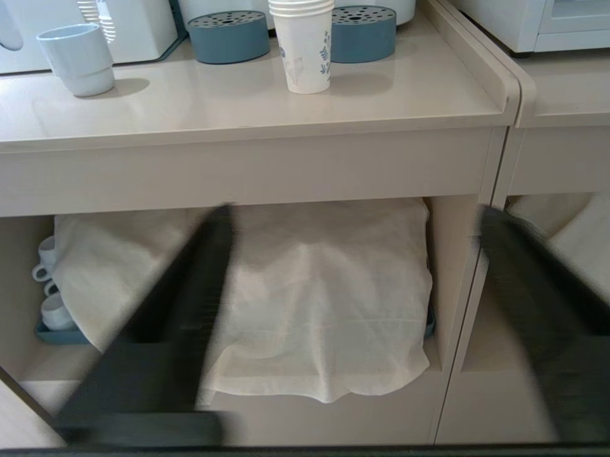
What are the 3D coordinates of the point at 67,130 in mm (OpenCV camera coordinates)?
(-268, -111, 476)

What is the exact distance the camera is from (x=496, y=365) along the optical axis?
72.1 centimetres

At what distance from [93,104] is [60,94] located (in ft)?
0.27

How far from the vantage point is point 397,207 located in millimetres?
745

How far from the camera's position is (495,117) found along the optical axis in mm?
414

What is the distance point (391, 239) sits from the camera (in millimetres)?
720

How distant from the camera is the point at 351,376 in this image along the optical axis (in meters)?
0.73

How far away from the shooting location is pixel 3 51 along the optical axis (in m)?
0.64

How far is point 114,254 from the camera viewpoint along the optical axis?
0.78 m

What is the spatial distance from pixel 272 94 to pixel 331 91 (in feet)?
0.23

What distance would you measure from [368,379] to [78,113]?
60.7 cm

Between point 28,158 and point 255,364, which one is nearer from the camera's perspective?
point 28,158

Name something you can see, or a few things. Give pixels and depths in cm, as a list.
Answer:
- cup (304, 44): 45.6 cm

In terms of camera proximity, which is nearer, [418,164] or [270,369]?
[418,164]

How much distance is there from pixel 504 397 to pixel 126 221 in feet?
2.63

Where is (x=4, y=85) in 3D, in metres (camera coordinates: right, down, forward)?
(-0.441, -0.211, 0.626)

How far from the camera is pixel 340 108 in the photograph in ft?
1.50

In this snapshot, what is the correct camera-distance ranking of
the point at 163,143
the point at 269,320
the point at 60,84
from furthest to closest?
the point at 269,320, the point at 60,84, the point at 163,143
